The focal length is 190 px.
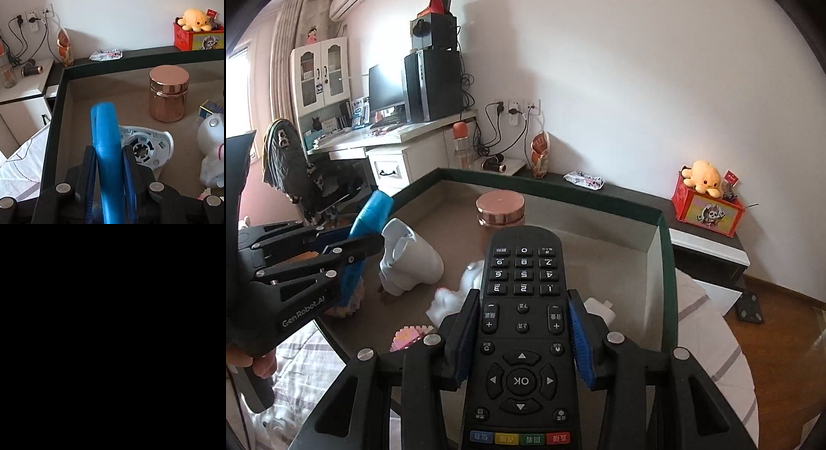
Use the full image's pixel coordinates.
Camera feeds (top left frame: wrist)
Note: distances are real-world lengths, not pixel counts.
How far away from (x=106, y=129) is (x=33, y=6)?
3.642ft

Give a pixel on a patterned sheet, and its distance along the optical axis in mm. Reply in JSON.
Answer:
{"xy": [13, 170], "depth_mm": 185}

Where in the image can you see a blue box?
(217, 109)

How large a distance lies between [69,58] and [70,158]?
97.2cm

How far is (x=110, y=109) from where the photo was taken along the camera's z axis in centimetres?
11.7

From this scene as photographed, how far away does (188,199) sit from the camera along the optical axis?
73 mm

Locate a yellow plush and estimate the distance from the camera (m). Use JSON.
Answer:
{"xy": [198, 19], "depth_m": 0.868}

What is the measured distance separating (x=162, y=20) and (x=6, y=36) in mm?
988

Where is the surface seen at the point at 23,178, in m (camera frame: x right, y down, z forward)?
(-0.094, 0.073, 0.176)

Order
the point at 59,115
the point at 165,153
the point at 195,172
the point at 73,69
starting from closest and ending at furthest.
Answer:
the point at 165,153
the point at 195,172
the point at 59,115
the point at 73,69

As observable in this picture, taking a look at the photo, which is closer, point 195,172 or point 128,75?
point 195,172

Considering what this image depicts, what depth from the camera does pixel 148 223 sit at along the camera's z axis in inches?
2.61

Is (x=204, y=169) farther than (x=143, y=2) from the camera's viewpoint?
No

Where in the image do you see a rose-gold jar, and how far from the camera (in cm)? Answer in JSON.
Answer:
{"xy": [168, 93], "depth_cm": 18.9}

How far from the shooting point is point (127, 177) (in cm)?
8.5

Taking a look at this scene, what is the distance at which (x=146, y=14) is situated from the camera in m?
1.019

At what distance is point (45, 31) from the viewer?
39.41 inches

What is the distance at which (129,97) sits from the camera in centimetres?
25.5

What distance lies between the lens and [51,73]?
1.027 metres

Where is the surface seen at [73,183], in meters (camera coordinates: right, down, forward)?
(-0.018, 0.034, 0.083)

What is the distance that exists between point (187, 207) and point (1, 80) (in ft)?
3.525

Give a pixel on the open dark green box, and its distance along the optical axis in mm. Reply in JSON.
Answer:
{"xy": [61, 85], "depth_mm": 208}
